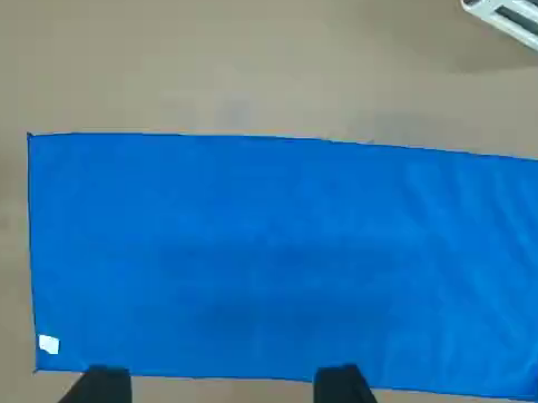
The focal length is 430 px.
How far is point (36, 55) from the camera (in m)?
0.566
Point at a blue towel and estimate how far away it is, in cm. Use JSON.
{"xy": [241, 256], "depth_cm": 59.6}
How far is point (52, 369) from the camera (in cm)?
63.1
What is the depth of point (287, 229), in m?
0.589
